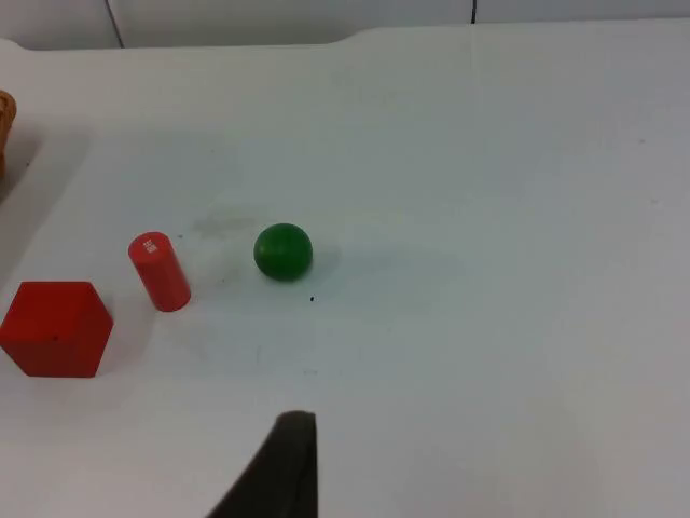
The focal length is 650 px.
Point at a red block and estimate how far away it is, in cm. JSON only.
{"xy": [56, 328], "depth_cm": 42.8}
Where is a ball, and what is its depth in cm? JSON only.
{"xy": [284, 253], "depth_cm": 48.3}
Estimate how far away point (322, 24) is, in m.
0.746
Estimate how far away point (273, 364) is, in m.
0.457
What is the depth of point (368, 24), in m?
0.743
